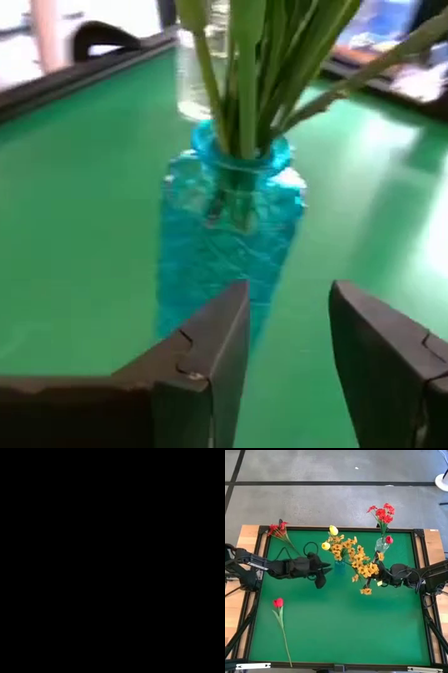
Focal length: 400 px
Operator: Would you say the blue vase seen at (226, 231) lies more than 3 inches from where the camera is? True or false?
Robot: true
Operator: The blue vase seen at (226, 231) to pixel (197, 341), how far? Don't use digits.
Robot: three inches
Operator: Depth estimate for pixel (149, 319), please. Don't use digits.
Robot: ten inches
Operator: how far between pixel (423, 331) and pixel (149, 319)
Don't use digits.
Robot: eight inches
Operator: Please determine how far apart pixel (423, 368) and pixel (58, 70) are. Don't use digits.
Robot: eighteen inches
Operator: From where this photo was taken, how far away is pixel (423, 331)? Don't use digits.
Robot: three inches
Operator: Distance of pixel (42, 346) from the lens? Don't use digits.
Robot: nine inches
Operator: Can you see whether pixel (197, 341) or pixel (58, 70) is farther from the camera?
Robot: pixel (58, 70)
